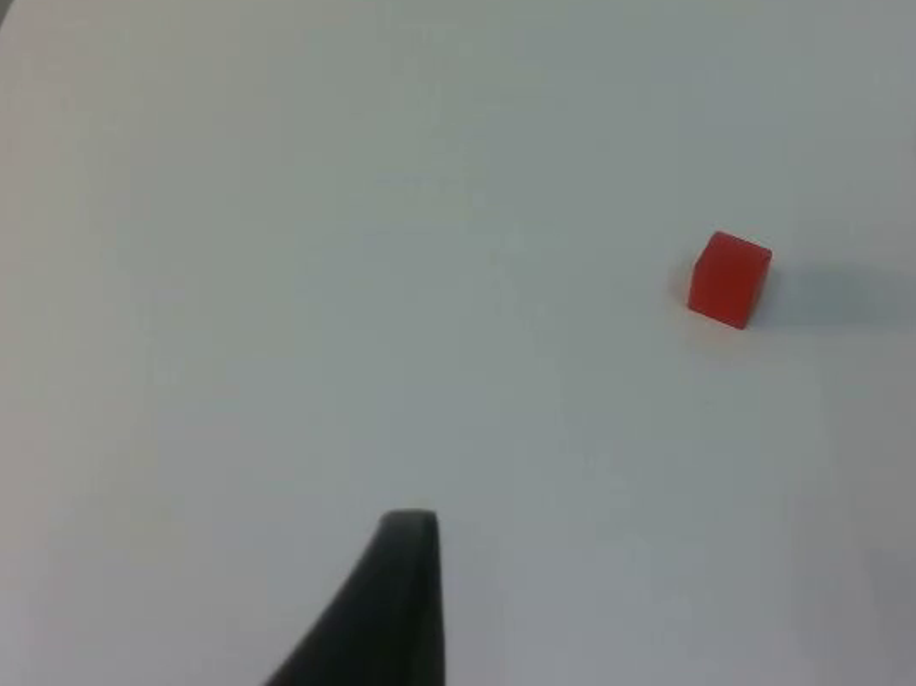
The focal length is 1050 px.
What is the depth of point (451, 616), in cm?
41.2
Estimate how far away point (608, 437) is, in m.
0.462
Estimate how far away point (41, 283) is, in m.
0.533
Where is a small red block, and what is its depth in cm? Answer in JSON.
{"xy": [730, 267], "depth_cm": 48.1}
